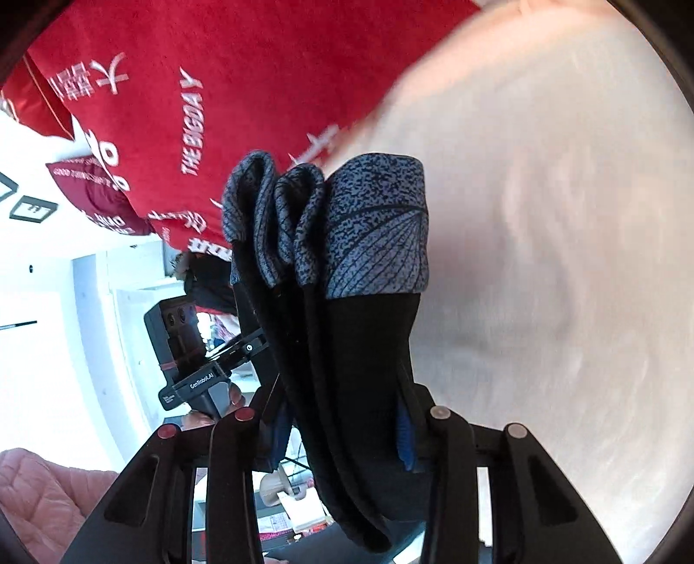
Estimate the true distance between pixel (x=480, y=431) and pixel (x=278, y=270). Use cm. Close to 8.7 cm.
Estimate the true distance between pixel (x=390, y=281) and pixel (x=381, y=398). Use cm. Close to 4.0 cm.
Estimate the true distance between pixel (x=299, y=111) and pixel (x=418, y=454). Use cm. Close to 31.4 cm.
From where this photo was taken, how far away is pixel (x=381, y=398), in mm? Pixel (x=381, y=398) sits about 88 mm away.
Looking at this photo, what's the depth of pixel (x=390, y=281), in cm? 8.2 cm, roughly.
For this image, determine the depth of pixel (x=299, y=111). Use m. Maybe 0.243 m.
